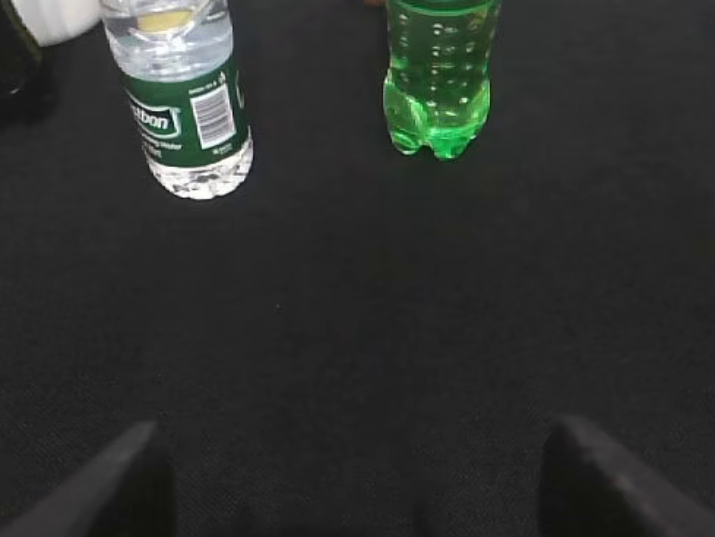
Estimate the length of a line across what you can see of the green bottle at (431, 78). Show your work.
True size ≈ 5.6 cm
Edges: (385, 77), (490, 81)
Size in pixels = √((490 − 385)² + (81 − 77)²) = 105 px
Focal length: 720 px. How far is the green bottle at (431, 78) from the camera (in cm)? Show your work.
Distance = focal length × true size / size in pixels = 720 × 5.6 / 105 = 38.4 cm
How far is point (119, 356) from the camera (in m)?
0.313
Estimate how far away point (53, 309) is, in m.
0.328
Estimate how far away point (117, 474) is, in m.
0.098
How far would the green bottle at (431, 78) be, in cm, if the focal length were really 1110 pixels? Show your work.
Distance = focal length × true size / size in pixels = 1110 × 5.6 / 105 = 59.2 cm
